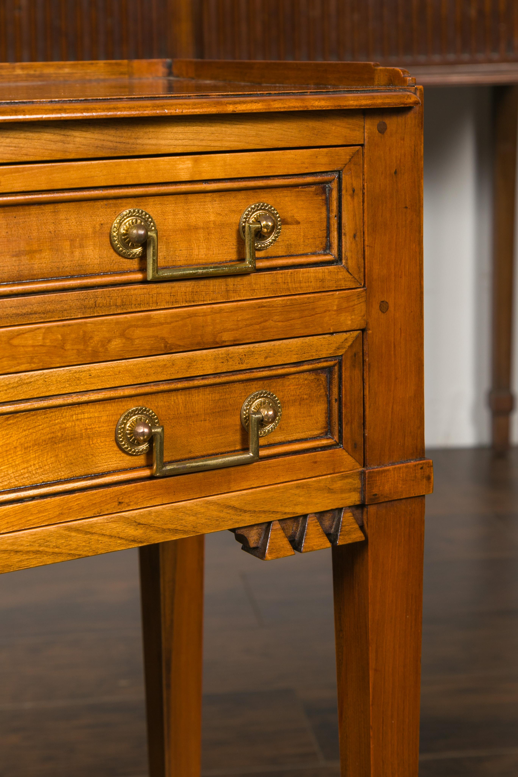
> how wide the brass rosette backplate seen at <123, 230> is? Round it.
Approximately 4 cm.
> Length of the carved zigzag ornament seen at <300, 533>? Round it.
Approximately 9 cm.
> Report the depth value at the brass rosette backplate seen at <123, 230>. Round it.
Approximately 104 cm.
